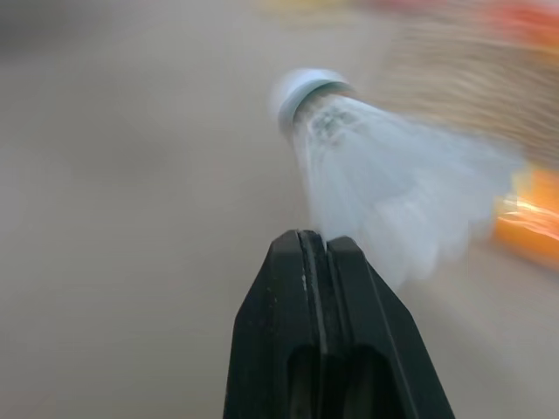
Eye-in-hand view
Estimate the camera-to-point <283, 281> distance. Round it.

7 centimeters.

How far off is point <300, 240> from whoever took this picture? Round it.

8 centimeters.

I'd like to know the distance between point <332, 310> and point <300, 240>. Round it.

2 centimeters.

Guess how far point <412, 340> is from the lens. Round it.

6 centimeters.

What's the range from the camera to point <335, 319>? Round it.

6 centimeters.

